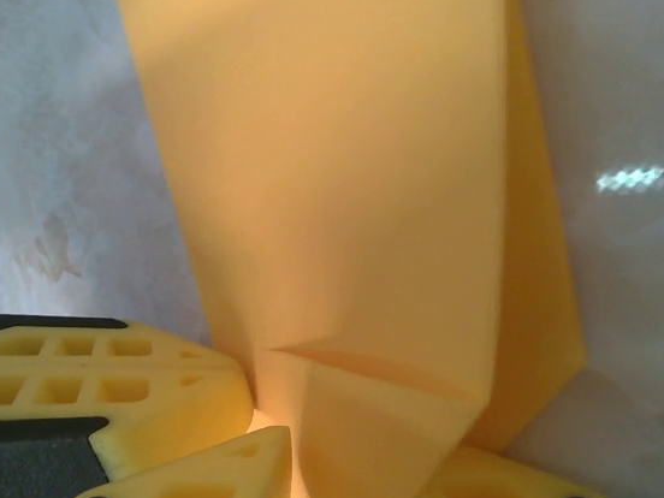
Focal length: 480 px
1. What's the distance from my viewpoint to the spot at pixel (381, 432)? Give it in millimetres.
84
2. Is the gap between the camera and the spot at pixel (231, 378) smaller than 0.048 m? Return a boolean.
false
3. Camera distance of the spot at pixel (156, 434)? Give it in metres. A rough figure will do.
0.09
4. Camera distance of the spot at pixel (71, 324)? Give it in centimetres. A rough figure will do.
12
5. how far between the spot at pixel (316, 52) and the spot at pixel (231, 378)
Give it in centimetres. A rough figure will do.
7
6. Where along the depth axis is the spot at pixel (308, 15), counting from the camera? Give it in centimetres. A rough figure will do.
8
